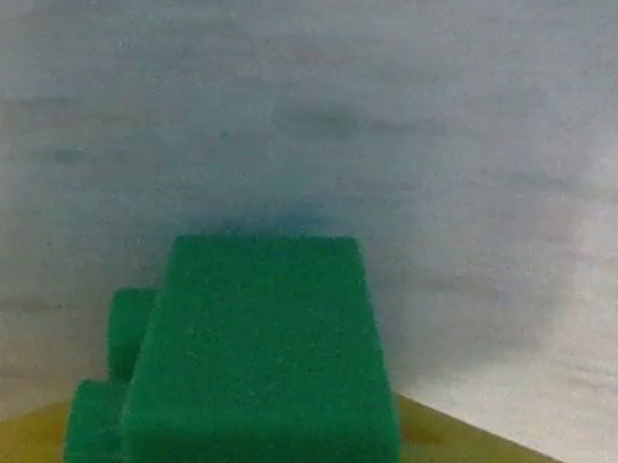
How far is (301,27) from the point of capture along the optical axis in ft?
0.269

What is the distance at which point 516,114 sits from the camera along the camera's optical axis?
91 mm

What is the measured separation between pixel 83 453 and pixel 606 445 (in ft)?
0.245

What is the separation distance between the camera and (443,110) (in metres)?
0.089

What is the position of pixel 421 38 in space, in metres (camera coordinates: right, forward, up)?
(0.012, 0.085, 0.021)

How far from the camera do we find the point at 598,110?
0.303 feet

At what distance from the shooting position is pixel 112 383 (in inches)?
2.83

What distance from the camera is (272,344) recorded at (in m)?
0.069

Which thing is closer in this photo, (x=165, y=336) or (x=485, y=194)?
(x=165, y=336)

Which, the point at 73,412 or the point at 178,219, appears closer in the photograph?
the point at 73,412

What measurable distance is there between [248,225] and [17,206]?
2.5cm

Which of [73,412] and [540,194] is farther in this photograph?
[540,194]

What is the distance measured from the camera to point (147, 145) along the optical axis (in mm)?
84

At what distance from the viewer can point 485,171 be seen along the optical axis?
0.305 ft

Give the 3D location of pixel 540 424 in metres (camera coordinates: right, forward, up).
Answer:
(0.029, 0.109, -0.024)

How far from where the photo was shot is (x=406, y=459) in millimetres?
77

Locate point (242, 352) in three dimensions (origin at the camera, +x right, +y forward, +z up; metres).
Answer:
(-0.006, 0.068, -0.010)

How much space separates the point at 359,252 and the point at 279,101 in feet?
0.059

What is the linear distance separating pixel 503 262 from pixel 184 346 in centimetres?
4.5
